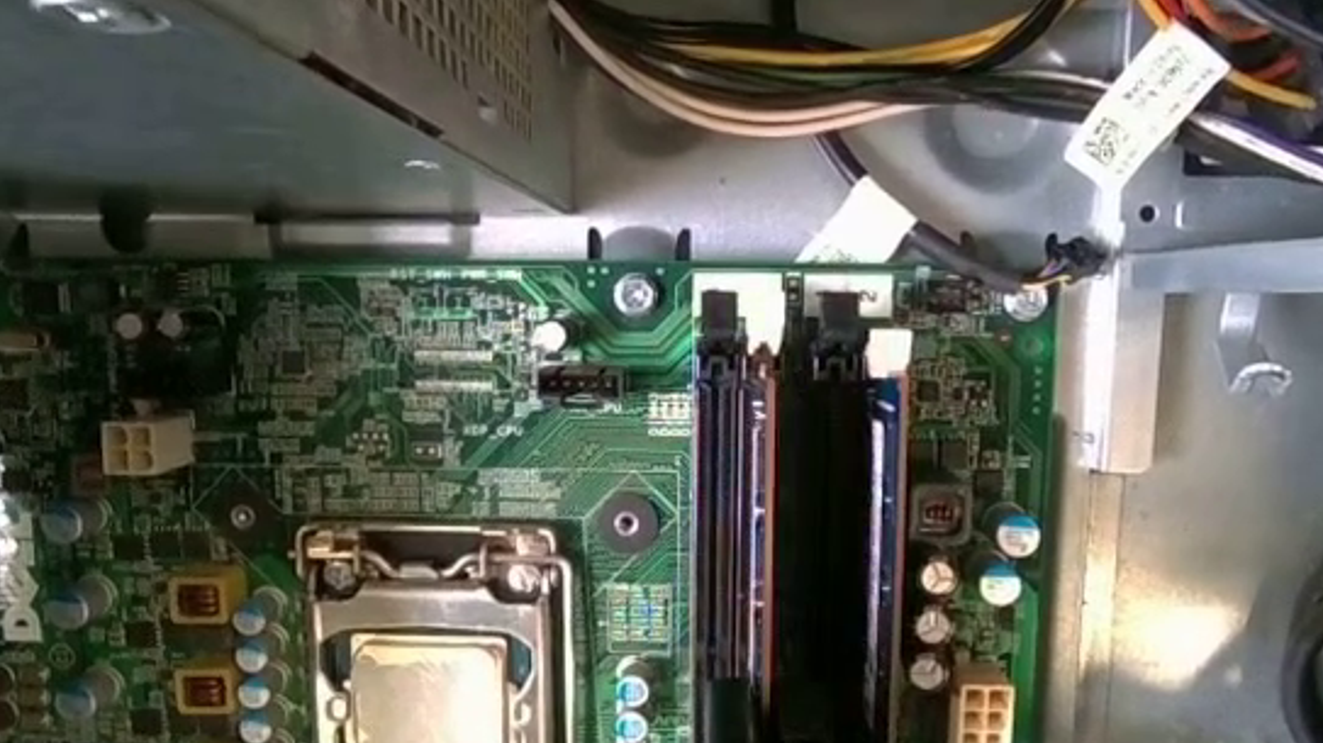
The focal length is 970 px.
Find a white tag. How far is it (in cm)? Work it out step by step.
Location: (1178, 66)
Endpoints: (1116, 84), (1171, 133)
Size in pixels = sqrt((1171 - 1116)^2 + (133 - 84)^2) = 74 px
True size ≈ 1.2 cm
Distance from the camera = focal length * true size / size in pixels = 970 * 1.2 / 74 = 15.7 cm
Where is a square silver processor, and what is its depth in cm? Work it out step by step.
Location: (430, 690)
Endpoints: (352, 716), (508, 716)
Size in pixels = 508 - 352 = 156 px
True size ≈ 3.0 cm
Distance from the camera = focal length * true size / size in pixels = 970 * 3.0 / 156 = 18.7 cm
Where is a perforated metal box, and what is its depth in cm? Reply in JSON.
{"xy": [354, 57], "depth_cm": 7.2}
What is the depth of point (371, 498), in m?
0.185
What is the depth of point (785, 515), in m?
0.158
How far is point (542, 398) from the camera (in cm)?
17.2
